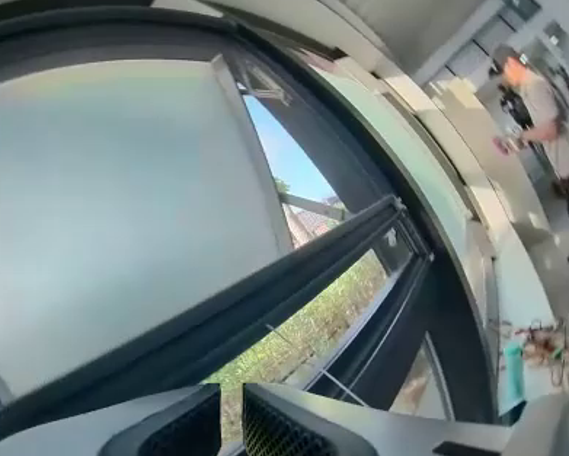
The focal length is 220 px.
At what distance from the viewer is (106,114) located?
1.226 feet

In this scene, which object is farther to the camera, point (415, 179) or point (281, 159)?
point (281, 159)

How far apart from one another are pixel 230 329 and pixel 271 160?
585mm

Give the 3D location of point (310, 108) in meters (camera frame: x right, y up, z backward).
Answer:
(0.066, 0.270, -0.500)

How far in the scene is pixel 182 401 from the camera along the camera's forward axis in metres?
0.064

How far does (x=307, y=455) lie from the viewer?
51mm

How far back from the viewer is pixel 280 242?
664 millimetres

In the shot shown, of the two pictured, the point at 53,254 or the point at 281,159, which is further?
the point at 281,159

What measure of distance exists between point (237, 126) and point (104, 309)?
593mm

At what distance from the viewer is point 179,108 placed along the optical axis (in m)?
0.511

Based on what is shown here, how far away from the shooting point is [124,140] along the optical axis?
39.5cm

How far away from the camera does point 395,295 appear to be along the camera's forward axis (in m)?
0.302

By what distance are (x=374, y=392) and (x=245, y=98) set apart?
71.6 centimetres

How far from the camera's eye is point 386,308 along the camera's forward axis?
0.903 feet

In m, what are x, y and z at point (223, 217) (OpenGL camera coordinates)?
(-0.151, 0.029, -0.543)

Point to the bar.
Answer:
[194, 329]

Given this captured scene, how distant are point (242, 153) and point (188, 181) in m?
0.200
